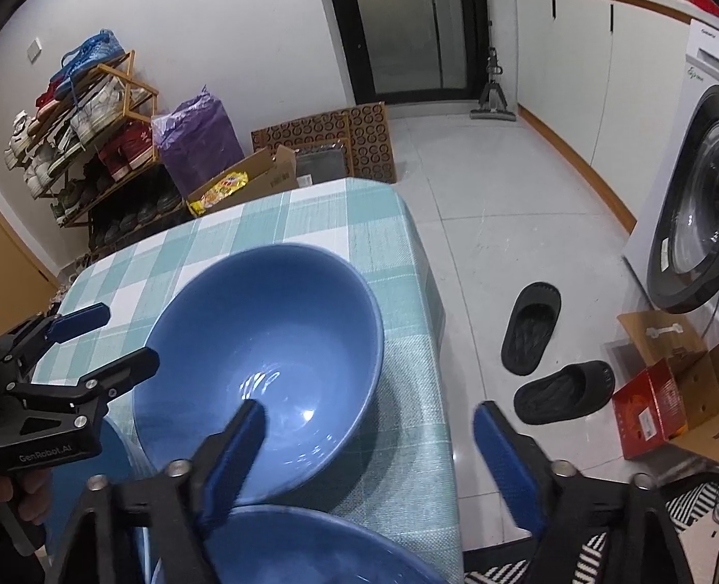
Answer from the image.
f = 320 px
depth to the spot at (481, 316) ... 29.4 inches
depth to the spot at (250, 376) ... 9.2 inches
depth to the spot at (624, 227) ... 32.4 inches
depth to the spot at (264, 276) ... 8.8 inches
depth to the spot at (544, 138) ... 50.7 inches
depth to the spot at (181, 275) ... 14.3 inches
